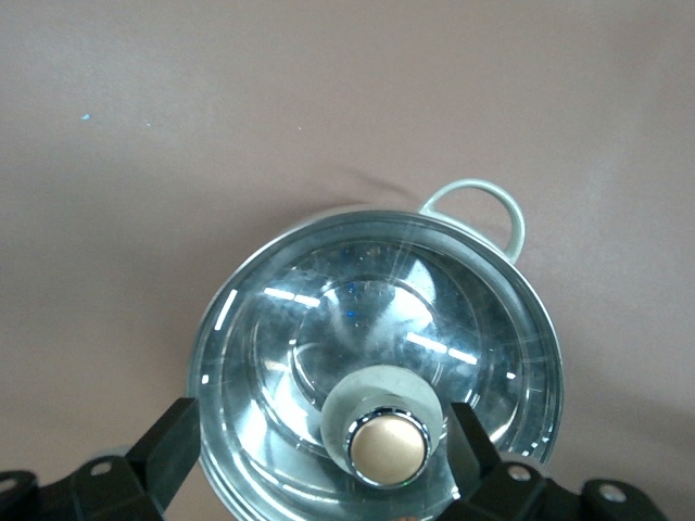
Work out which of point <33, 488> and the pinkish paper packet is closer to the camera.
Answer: I'd need a view that shows the pinkish paper packet, and this one doesn't.
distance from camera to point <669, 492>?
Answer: Around 43.0 cm.
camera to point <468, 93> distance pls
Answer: Somewhere near 37.7 cm.
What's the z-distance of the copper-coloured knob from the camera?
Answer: Its depth is about 20.9 cm.
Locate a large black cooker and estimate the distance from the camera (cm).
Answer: I don't see any large black cooker in this image.
